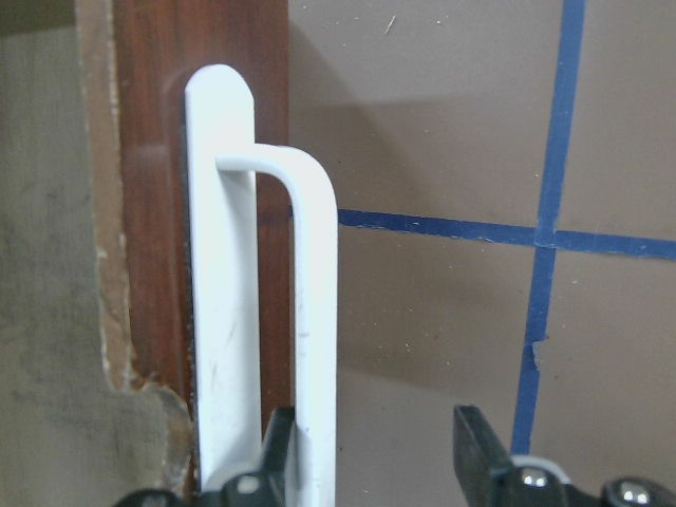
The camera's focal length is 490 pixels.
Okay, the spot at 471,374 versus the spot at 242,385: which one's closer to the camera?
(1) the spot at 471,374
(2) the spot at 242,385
(2)
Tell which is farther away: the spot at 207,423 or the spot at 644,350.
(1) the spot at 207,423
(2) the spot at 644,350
(2)
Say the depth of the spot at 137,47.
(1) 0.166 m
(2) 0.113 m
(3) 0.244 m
(2)
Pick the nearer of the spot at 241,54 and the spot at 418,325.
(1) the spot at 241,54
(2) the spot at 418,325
(1)
